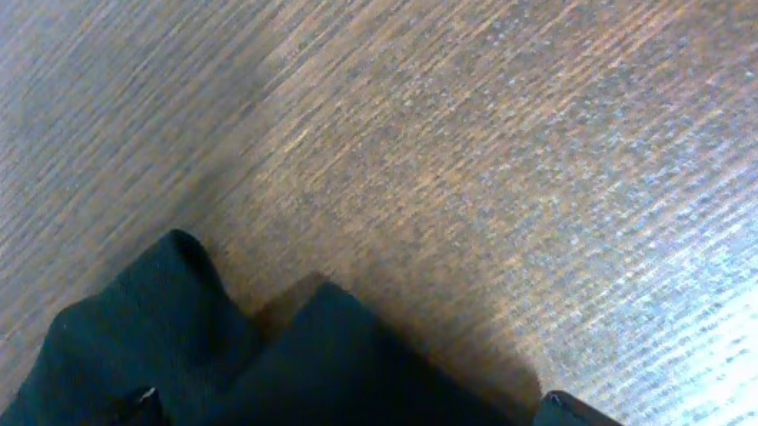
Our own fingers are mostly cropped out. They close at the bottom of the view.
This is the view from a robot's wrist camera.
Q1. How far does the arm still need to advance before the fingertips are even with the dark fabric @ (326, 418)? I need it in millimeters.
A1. 7

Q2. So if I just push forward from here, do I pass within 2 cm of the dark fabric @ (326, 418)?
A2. Yes.

